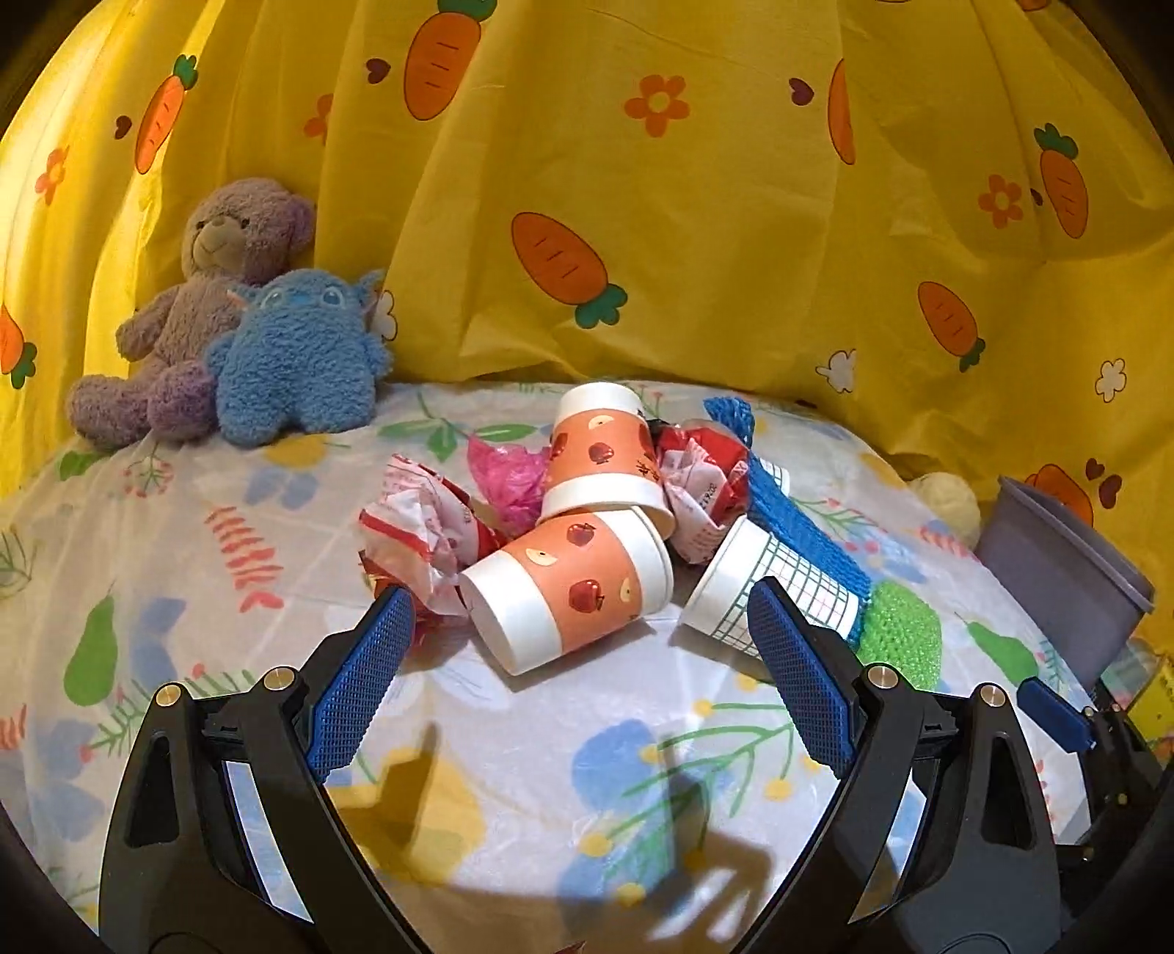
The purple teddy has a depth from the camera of 36.2 centimeters.
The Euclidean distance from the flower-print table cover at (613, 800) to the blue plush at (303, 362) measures 41.0 centimeters.
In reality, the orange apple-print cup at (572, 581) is 5.7 centimeters wide.
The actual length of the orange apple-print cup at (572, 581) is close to 9.1 centimeters.
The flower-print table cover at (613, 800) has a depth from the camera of 13.9 centimeters.
